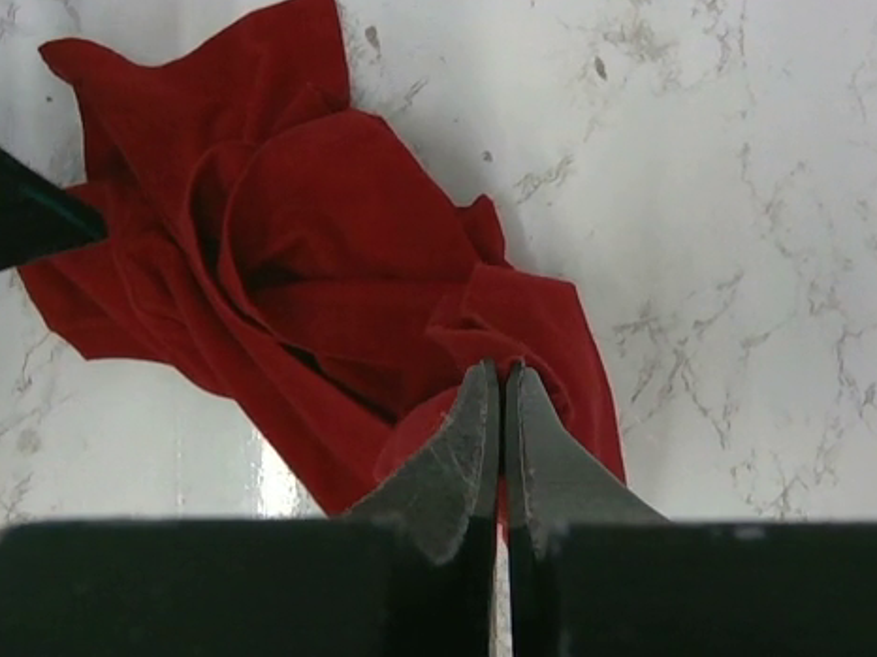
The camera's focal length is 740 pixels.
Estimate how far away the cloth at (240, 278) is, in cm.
38.6
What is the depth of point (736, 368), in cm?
38.8
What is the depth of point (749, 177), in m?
0.400
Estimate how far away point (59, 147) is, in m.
0.406
